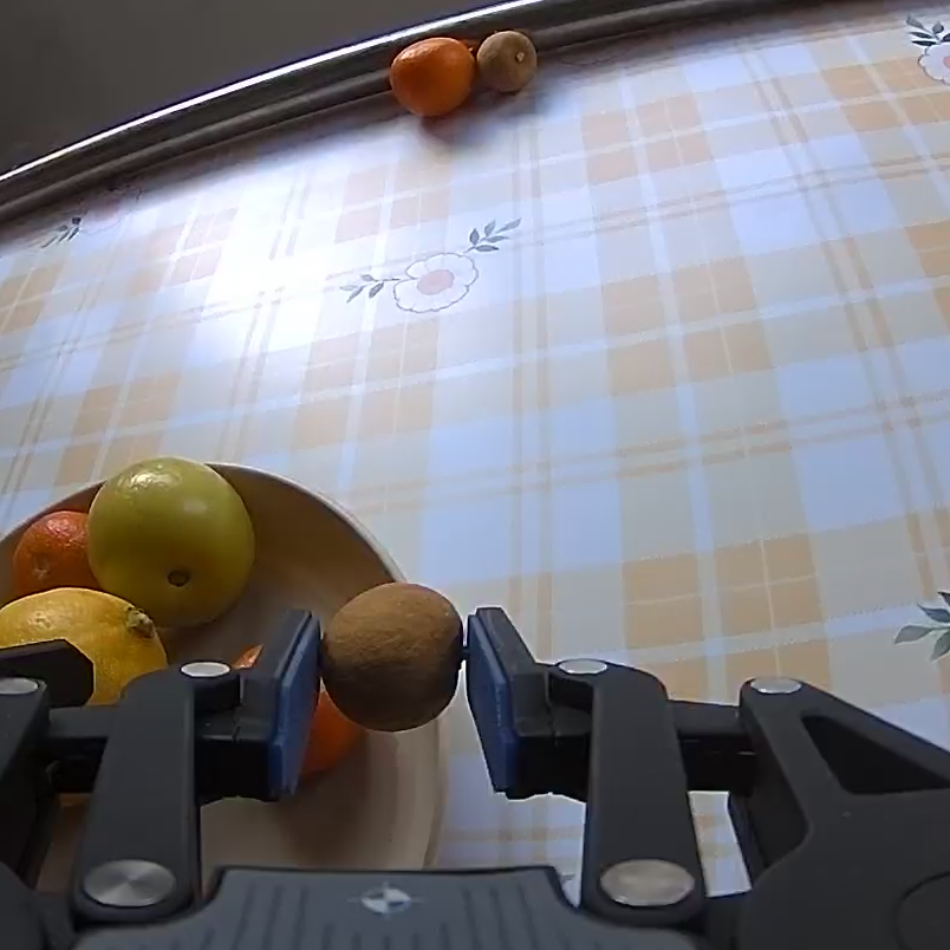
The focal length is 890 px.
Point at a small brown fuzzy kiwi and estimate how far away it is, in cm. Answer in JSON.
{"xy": [396, 658], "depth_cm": 13.3}
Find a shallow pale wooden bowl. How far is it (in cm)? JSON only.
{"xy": [329, 532], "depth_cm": 23.1}
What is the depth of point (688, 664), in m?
0.20
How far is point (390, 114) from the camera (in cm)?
40.7
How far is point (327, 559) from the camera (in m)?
0.23
